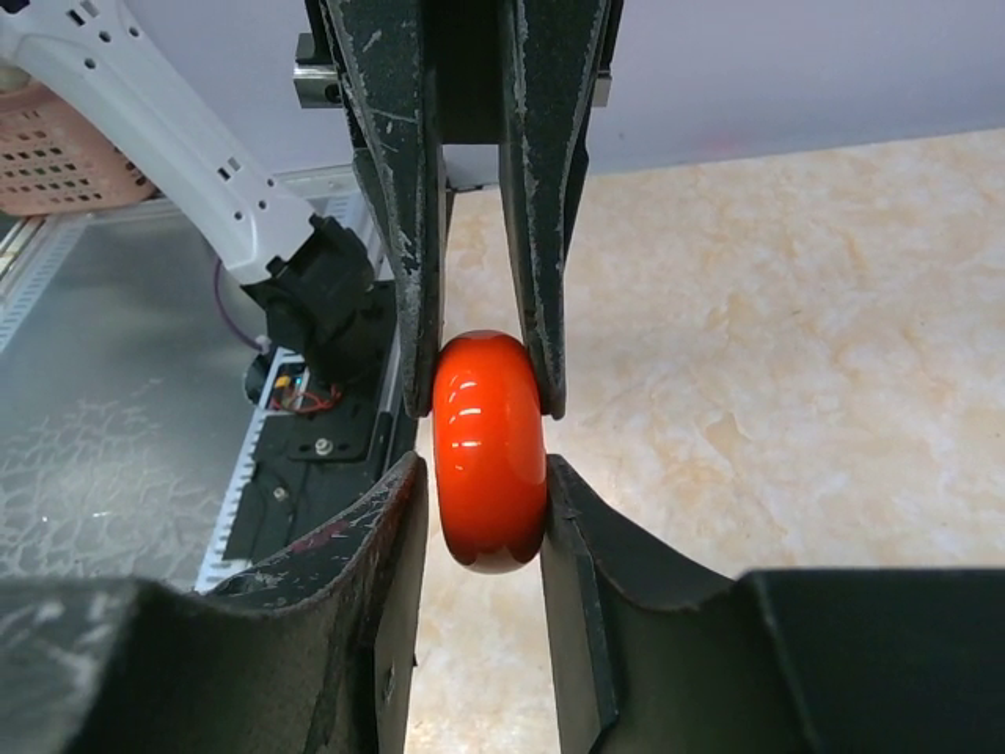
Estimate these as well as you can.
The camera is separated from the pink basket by 29 inches.
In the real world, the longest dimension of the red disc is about 2 inches.
